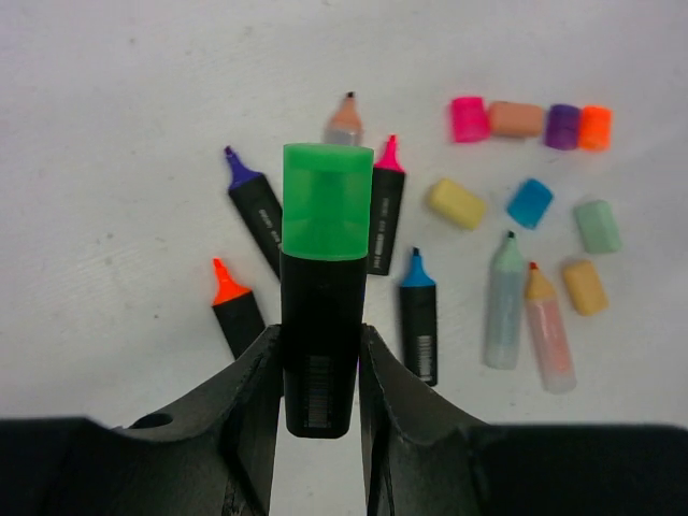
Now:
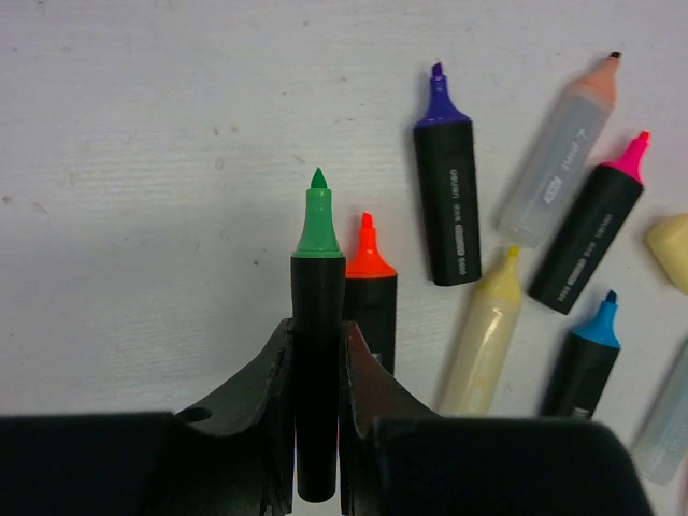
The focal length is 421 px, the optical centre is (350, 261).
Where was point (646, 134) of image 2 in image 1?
[393, 136]
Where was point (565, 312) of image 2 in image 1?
[386, 273]
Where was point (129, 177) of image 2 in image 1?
[50, 291]
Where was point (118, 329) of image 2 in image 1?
[77, 393]
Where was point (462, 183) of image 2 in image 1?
[272, 216]
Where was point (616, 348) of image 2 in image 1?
[433, 285]
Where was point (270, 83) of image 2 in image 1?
[123, 198]
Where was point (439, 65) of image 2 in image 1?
[228, 147]
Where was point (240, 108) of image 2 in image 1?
[109, 221]
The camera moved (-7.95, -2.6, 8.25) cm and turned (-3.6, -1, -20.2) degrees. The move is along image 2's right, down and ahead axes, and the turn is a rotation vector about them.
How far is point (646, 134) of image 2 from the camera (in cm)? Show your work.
Match in image 1: (393, 136)
Lens distortion: small
With the camera's turn undone = (393, 136) rotated by (3.6, 1, 20.2) degrees = (447, 131)
Parallax in x = 447 - 646 = -199 px
Pixels from centre = 447 - 350 = 97 px
Depth = (focal length * move right - pixels from centre * move ahead) / parallax = (421 * (-7.95) - 97 * 8.25) / (-199) = (-3346.95 - 800.25) / (-199) = -4147.2 / (-199) = 20.8 cm
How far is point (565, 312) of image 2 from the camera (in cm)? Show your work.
Match in image 1: (386, 273)
Lens distortion: small
With the camera's turn undone = (386, 273) rotated by (3.6, 1, 20.2) degrees = (391, 260)
Parallax in x = 391 - 565 = -174 px
Pixels from centre = 391 - 350 = 41 px
Depth = (focal length * move right - pixels from centre * move ahead) / parallax = (421 * (-7.95) - 41 * 8.25) / (-174) = (-3346.95 - 338.25) / (-174) = -3685.2 / (-174) = 21.2 cm
